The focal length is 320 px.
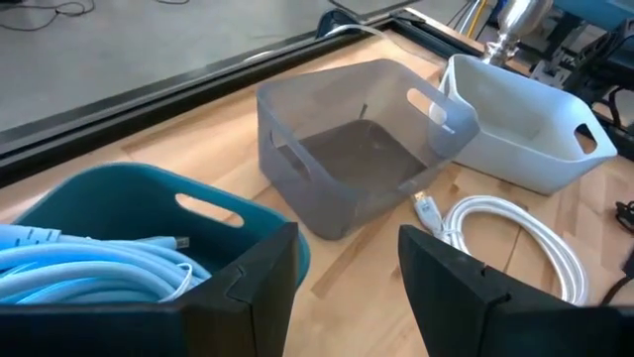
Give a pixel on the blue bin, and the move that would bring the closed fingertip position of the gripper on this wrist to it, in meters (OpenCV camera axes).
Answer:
(149, 214), offset (-0.125, 0.003, 0.106)

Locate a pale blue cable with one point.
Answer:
(89, 267)

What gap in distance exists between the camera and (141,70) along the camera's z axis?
185.7 cm

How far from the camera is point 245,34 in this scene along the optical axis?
2400 mm

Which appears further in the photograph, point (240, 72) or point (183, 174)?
point (240, 72)

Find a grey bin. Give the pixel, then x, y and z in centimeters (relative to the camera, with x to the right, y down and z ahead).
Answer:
(358, 149), at (4.6, -3.9, 38.4)

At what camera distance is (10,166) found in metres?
0.258

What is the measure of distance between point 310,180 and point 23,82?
2058 mm

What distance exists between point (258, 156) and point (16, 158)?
0.660 feet

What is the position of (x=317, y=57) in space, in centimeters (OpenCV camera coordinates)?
(-0.4, -20.3, 51.9)

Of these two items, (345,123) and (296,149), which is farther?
(345,123)

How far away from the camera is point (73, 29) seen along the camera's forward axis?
77.78 inches

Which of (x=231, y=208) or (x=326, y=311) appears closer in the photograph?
(x=231, y=208)

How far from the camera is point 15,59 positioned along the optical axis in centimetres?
168.4

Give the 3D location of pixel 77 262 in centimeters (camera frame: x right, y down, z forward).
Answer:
(-10.1, 3.3, 13.2)

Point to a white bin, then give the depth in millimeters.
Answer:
(524, 125), 481 millimeters

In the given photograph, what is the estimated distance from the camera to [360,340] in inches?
9.35

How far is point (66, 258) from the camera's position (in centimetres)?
13.3

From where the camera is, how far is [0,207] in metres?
0.246

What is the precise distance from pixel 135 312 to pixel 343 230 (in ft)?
0.821

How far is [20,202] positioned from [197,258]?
154 mm
